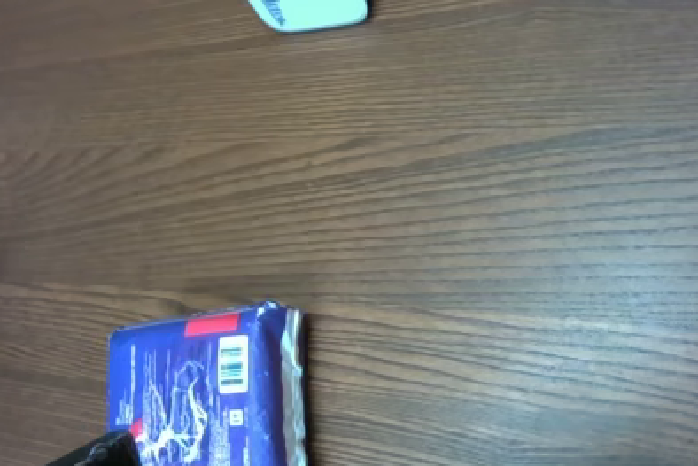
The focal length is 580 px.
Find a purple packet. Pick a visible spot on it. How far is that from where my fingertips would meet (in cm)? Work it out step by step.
Where the fingertips would meet: at (415, 463), depth ≈ 9.5 cm
Purple packet: at (206, 369), depth ≈ 34.4 cm
Ahead = object depth - fingertip depth = 34.4 - 9.5 = 24.9 cm
Right of the fingertips ≈ -12.6 cm
Down from the fingertips ≈ 3.5 cm
Total distance = sqrt(ahead^2 + right^2 + down^2) = sqrt(24.9^2 + (-12.6)^2 + 3.5^2) = 28.1 cm
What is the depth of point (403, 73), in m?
0.42
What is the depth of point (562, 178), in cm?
36.1
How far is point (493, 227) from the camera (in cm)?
36.8
